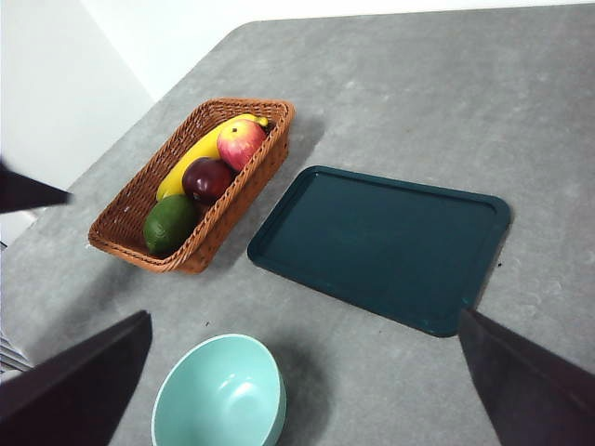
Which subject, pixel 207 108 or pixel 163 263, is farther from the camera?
pixel 207 108

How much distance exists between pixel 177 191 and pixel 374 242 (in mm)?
286

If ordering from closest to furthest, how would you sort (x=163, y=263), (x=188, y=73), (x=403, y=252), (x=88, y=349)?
(x=88, y=349)
(x=403, y=252)
(x=163, y=263)
(x=188, y=73)

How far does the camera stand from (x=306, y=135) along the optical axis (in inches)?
24.68

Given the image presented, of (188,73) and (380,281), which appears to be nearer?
(380,281)

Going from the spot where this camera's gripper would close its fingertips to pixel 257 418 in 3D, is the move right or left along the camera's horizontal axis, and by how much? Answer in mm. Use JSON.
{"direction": "left", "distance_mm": 44}

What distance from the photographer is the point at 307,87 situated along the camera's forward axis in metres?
0.706

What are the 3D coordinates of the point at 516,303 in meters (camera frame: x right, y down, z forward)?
(0.185, 0.071, 0.368)

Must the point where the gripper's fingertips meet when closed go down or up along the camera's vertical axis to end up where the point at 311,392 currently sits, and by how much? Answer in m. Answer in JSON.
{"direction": "down", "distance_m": 0.126}

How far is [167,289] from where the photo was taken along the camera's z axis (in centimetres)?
52.8

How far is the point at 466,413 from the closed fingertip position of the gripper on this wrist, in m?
0.270

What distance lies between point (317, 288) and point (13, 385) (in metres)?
0.373

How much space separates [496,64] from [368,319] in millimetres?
403

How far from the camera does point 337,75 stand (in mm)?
697

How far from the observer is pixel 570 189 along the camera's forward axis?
1.373 feet

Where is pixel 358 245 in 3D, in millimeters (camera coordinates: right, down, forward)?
(59, 26, 462)

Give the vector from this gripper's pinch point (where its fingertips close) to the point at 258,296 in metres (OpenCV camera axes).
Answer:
(-0.053, 0.055, 0.348)

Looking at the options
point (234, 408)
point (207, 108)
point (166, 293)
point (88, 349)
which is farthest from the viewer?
point (207, 108)

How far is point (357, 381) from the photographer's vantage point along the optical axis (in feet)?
1.230

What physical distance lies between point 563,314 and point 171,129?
68.2 cm

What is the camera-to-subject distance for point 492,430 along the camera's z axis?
1.039 feet

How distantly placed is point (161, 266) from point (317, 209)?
0.194 meters

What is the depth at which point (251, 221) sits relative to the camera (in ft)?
1.810

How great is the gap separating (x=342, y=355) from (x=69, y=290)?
42.2cm

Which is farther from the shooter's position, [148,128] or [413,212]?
[148,128]

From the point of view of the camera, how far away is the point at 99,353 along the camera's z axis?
3.78 inches

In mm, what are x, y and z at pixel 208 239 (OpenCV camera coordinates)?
(-117, 21, 510)
